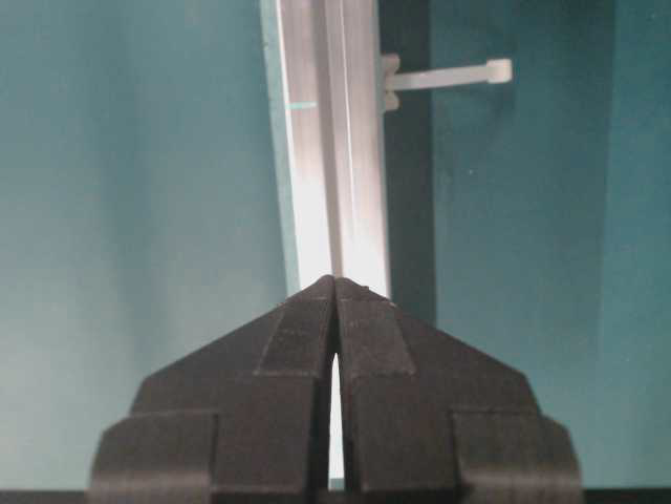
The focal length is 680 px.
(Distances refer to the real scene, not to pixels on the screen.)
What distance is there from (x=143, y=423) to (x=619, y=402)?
0.279m

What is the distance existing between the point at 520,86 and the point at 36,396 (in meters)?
0.240

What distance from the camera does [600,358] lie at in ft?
0.977

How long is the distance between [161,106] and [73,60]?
3.5 centimetres

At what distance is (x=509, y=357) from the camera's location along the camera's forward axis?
29.7cm

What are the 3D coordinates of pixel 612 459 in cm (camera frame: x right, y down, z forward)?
(13.1, 9.2, 31.6)

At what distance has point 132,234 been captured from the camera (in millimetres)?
275

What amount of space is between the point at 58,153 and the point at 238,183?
70 millimetres

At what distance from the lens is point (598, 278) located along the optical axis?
0.936 feet

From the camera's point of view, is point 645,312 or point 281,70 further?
point 645,312

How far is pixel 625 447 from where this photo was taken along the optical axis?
314 mm

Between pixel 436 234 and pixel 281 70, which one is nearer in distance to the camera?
pixel 281 70

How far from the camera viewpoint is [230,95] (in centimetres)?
25.7

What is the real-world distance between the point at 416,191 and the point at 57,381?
0.574 feet

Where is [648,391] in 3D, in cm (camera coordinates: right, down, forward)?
(14.1, 5.7, 30.3)

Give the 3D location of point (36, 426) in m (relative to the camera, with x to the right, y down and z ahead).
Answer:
(-0.132, 0.074, 0.305)

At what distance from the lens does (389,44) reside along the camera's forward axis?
0.825 feet

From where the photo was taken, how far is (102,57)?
25.1 cm

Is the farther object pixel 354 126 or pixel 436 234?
pixel 436 234

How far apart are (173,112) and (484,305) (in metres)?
0.149

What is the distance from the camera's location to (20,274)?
0.275 m
